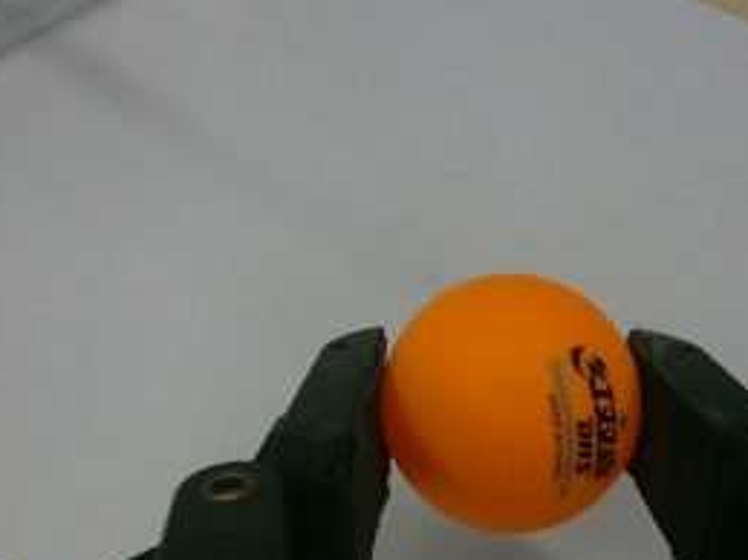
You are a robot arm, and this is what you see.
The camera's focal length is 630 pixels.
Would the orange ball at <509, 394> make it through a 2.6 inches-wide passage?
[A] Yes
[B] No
A
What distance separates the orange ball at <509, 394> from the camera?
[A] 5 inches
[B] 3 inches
B
